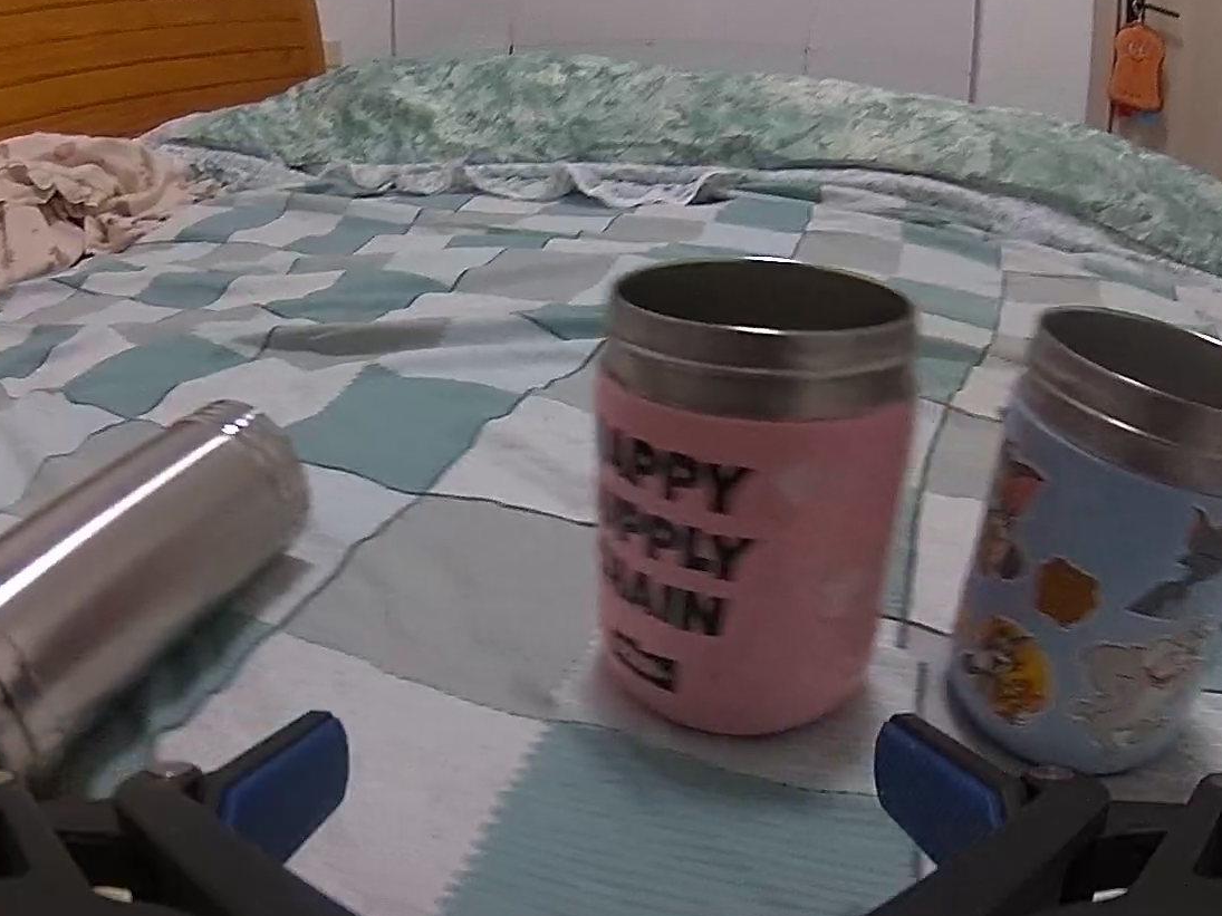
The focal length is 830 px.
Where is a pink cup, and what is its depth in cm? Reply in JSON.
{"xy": [753, 500], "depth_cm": 17.8}
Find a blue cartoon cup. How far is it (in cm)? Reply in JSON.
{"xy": [1138, 545], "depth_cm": 16.3}
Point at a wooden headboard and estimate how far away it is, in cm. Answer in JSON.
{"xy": [0, 42], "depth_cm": 104.7}
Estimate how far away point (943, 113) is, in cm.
90.1
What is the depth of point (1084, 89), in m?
1.627
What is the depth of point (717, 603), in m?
0.193
